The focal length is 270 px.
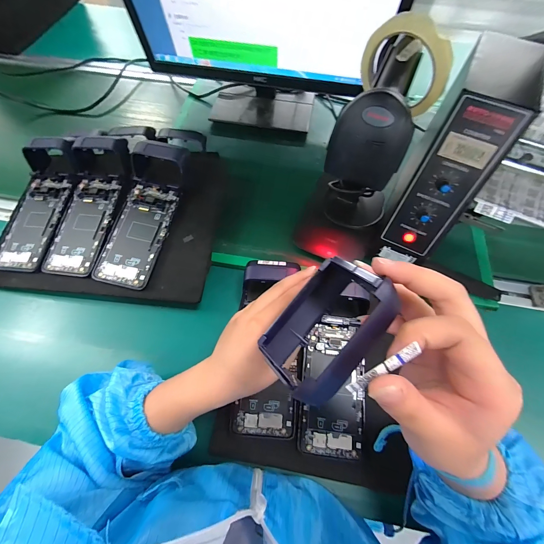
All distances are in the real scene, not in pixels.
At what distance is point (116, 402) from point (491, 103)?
1.534 feet

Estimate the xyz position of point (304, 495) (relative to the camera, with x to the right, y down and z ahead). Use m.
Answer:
(0.032, 0.215, 0.262)

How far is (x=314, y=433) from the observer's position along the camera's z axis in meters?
0.327

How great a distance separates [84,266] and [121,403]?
21.9cm

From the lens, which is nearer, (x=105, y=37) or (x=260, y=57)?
(x=260, y=57)

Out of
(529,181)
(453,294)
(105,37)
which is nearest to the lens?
(453,294)

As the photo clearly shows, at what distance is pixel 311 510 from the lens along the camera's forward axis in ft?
0.809

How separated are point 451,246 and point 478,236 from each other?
1.61 inches

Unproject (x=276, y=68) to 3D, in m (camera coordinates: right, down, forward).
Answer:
(0.008, -0.366, 0.490)

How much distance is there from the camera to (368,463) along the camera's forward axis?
1.113 ft

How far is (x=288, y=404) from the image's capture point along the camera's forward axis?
34.0 cm

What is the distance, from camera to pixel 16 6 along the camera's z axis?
0.685 m

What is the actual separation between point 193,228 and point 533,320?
1.880 feet

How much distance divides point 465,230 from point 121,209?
0.566m

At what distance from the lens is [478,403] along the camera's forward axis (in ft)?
0.415

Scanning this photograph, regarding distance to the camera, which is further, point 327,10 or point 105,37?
point 105,37

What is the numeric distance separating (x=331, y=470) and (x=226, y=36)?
2.246ft

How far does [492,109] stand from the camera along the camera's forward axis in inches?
10.62

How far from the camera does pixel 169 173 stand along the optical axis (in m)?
0.481

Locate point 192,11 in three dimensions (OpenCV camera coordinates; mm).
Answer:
(-129, -422, 442)

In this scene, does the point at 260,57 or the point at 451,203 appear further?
the point at 260,57

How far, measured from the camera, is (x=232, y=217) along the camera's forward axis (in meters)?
0.457

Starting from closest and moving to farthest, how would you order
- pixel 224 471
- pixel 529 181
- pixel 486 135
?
pixel 224 471 < pixel 486 135 < pixel 529 181
